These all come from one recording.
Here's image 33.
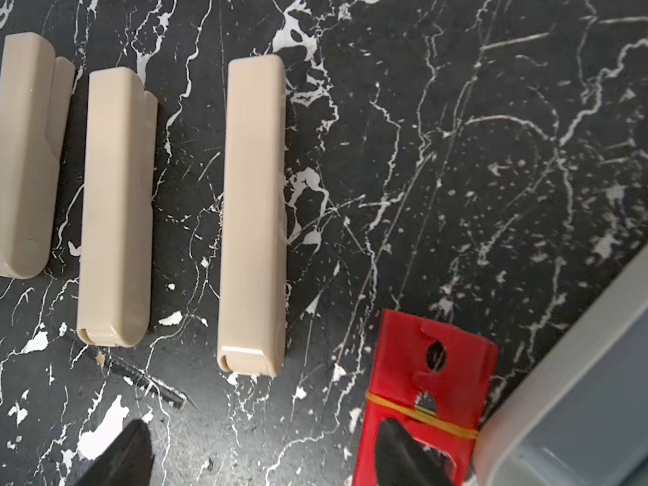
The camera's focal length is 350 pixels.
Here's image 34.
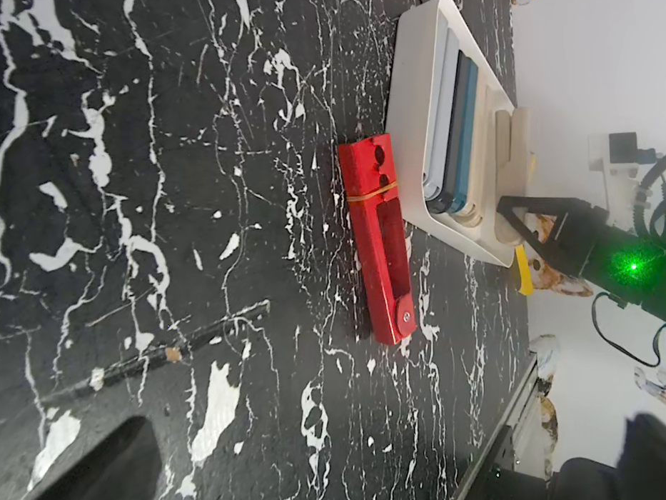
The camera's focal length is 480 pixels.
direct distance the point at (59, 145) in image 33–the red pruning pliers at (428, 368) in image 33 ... 25.1 cm
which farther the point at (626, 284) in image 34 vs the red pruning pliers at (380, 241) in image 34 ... The point at (626, 284) in image 34
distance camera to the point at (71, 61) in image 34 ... 18.4 cm
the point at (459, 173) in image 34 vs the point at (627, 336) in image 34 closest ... The point at (459, 173) in image 34
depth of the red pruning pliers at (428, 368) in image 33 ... 15.5 cm
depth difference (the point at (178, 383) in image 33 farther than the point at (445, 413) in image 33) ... 3.5 cm
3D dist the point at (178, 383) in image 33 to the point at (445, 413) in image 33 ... 13.3 cm
